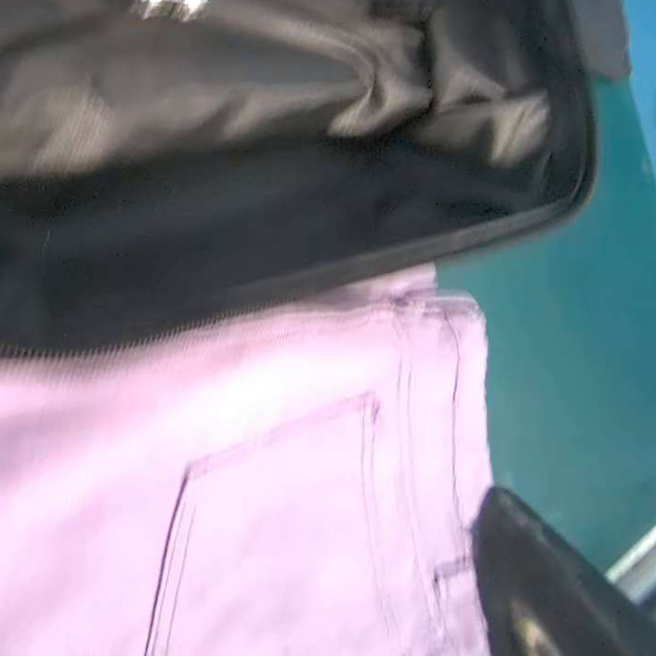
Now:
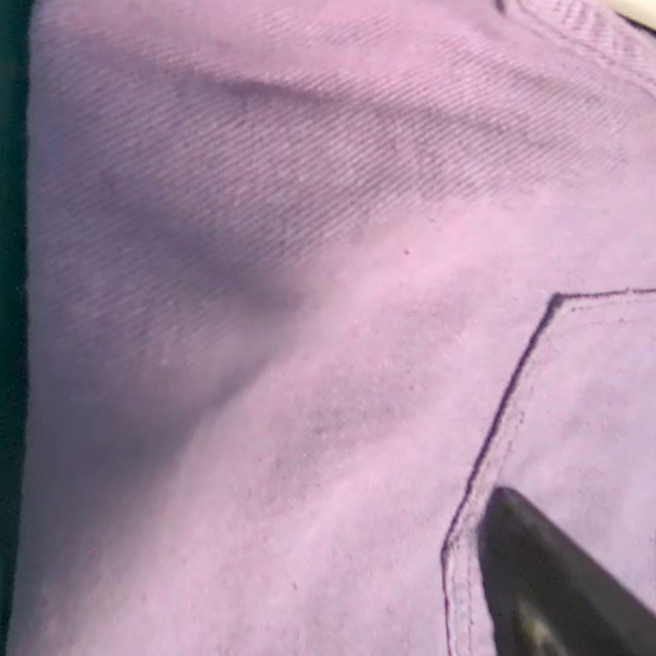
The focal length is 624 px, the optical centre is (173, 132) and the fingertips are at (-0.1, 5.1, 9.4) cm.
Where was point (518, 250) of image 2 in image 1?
[137, 457]
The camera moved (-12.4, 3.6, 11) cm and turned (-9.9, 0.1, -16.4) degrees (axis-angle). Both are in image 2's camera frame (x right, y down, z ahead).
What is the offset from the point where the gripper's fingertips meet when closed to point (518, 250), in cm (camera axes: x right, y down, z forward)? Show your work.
Same point in image 1: (137, 457)
Lens distortion: small
With the camera's turn undone = (137, 457) rotated by (9.9, -0.1, 16.4) degrees = (69, 310)
Disparity in x = 69 - 518 = -449 px
Pixels from centre = 69 - 173 = -104 px
Depth = (focal length * move right - pixels from centre * move ahead) / disparity = (624 * (-12.4) - (-104) * 11) / (-449) = (-7737.6 - (-1144)) / (-449) = -6593.6 / (-449) = 14.7 cm
Right of the camera ~ 8.2 cm
Down from the camera ~ 2.6 cm
Offset = (right, down, depth) - fingertips = (8.2, 2.6, 14.7) - (-0.1, 5.1, 9.4) = (8.3, -2.5, 5.3) cm
Between the fingers? no
